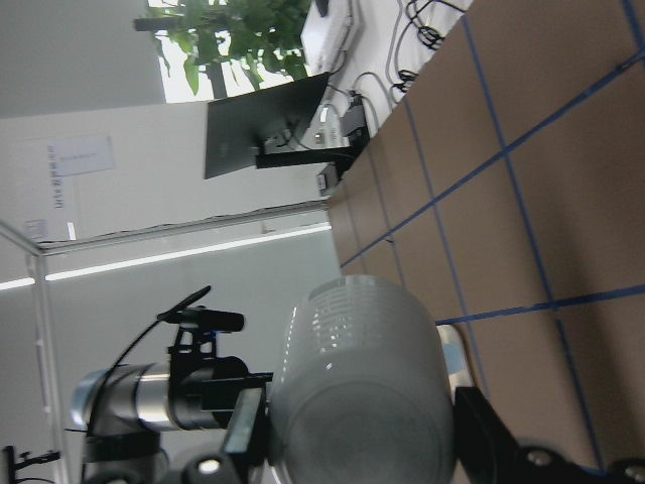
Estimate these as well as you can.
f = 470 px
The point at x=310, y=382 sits 6in from the camera.
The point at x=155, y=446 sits 21in from the camera.
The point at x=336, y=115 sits 61in from the camera.
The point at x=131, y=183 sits 106in from the camera.
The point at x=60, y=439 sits 52in from the camera.
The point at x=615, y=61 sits 20in from the camera.
